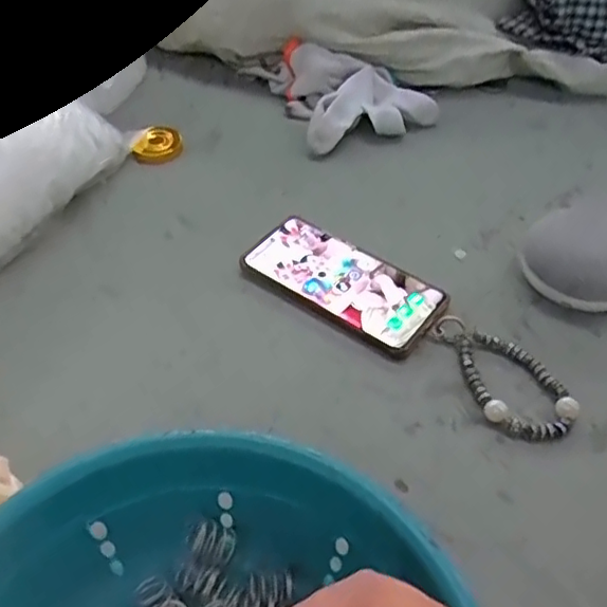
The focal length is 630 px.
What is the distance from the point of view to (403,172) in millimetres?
651

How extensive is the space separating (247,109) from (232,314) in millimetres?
304

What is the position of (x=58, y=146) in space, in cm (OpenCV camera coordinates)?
(-21.4, -13.7, 55.2)

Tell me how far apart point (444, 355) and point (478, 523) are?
0.133 m

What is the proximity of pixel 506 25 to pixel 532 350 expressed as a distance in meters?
0.454

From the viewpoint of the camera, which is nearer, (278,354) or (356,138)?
(278,354)

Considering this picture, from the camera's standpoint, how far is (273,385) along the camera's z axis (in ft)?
1.555

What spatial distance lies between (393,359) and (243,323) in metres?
0.123

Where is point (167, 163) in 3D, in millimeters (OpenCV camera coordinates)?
(-142, -147, 662)

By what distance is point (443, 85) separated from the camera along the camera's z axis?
78.7 cm

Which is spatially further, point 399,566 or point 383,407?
point 383,407

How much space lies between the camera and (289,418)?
0.455 metres

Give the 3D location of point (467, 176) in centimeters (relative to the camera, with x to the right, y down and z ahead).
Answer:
(16.4, -12.7, 63.0)

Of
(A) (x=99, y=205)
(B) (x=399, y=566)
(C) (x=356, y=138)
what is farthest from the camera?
(C) (x=356, y=138)

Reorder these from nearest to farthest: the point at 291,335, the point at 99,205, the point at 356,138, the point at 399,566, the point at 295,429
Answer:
the point at 399,566 → the point at 295,429 → the point at 291,335 → the point at 99,205 → the point at 356,138

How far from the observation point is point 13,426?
454 millimetres

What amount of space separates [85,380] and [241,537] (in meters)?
0.198

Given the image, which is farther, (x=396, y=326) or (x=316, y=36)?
(x=316, y=36)

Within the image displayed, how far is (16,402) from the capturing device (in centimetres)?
46.6

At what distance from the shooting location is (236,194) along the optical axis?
0.618 metres

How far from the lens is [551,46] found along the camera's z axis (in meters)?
0.751

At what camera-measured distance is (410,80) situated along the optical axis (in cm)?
75.4

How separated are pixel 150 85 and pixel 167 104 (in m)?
0.059
